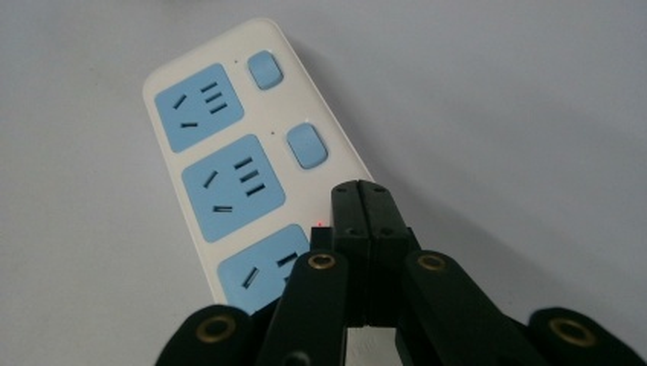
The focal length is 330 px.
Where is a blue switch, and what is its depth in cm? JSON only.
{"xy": [263, 66], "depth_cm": 14.1}
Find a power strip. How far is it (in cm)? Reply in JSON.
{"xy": [260, 153], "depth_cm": 12.9}
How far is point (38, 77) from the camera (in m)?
0.21
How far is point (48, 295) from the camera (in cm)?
15.7
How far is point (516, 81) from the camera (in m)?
0.15
